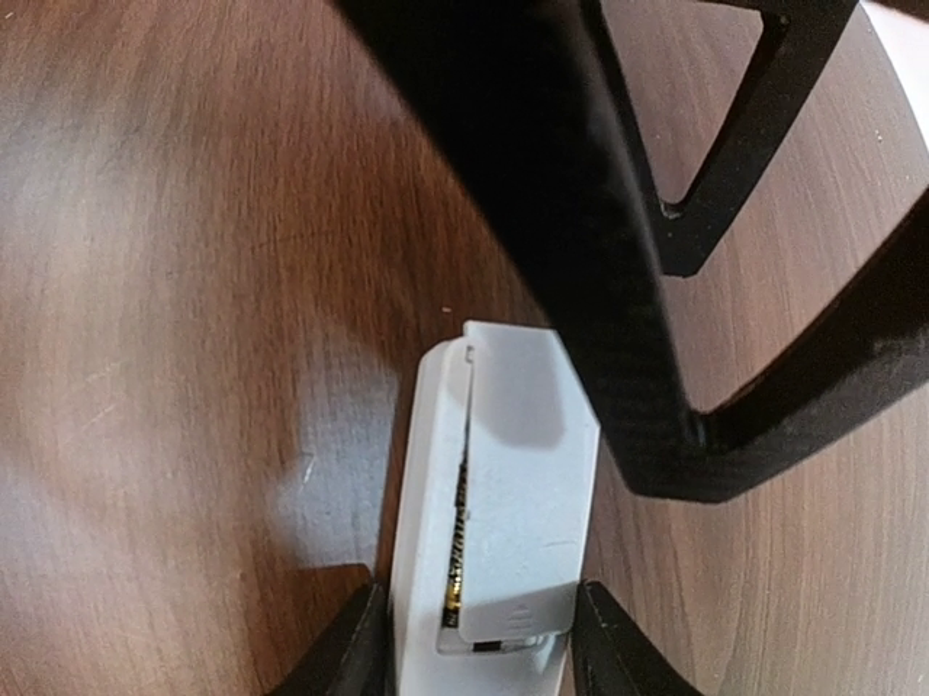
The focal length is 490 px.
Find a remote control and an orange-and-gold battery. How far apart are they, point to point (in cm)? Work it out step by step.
Remote control: pixel (423, 480), depth ≈ 8.5 cm
Orange-and-gold battery: pixel (457, 544), depth ≈ 8.3 cm
Difference in the image plane ≈ 1.3 cm
Depth difference = 8.5 - 8.3 = 0.2 cm
Distance = sqrt(difference in the image plane^2 + depth difference^2) = sqrt(1.3^2 + 0.2^2) = 1.3 cm
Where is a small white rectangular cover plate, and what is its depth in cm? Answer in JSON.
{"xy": [530, 480], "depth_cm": 8.8}
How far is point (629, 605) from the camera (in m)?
0.12
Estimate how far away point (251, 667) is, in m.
0.08
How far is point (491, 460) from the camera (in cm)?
8.7
